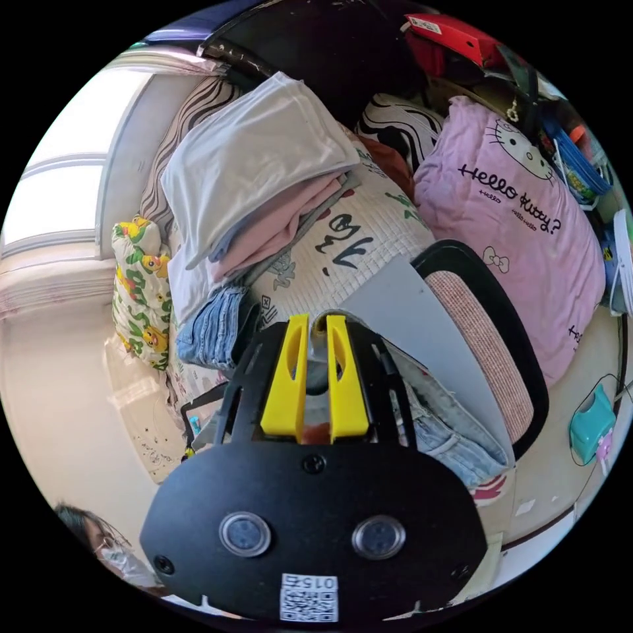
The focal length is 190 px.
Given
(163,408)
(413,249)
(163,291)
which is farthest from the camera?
(163,408)

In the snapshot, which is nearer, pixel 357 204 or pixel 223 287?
pixel 357 204

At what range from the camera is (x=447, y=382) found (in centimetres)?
20.5

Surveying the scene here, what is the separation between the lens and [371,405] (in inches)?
2.58

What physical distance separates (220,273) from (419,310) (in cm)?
36.8

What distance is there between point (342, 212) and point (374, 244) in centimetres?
7.9

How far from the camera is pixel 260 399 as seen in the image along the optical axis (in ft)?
0.222

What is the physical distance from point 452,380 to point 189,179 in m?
0.527

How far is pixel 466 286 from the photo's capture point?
0.640ft

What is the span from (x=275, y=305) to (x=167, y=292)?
824 millimetres

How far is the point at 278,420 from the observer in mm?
61

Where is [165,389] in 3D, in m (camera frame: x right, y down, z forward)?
(-1.260, 0.577, 1.209)

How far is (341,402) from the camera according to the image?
0.067 meters

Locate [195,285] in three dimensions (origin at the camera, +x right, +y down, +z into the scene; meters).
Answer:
(-0.348, -0.105, 0.473)

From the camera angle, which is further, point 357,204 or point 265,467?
point 357,204

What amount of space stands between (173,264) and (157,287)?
0.328 meters

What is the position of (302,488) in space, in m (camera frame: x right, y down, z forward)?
(-0.003, 0.046, 0.039)

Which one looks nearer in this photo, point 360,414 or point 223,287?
point 360,414

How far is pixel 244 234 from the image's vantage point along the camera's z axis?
12.07 inches

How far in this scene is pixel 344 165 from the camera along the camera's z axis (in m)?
0.212

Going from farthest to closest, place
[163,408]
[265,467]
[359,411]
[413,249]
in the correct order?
[163,408]
[413,249]
[359,411]
[265,467]

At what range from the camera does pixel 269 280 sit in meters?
0.373

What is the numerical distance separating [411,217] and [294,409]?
0.293m
